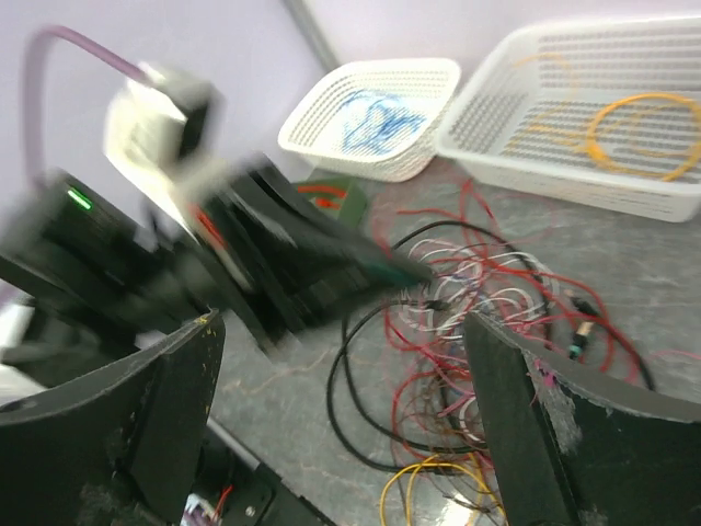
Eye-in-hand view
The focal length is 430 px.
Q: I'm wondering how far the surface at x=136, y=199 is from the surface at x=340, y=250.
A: 62.5 centimetres
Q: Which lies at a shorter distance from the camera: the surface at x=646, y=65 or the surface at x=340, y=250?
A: the surface at x=340, y=250
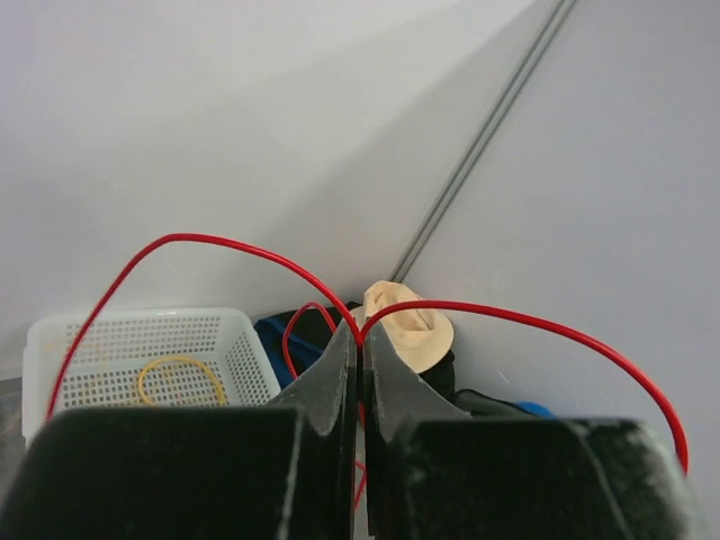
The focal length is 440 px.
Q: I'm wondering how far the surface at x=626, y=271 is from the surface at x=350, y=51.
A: 59.5 centimetres
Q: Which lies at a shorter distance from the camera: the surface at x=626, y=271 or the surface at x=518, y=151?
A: the surface at x=626, y=271
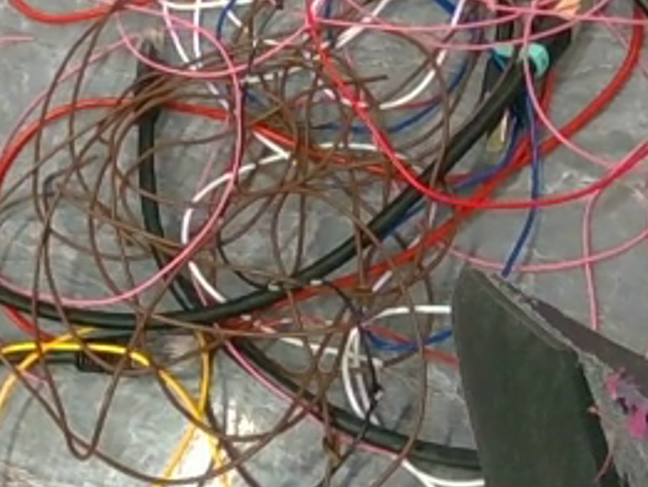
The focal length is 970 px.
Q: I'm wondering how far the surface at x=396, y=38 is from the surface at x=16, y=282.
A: 17.2 centimetres
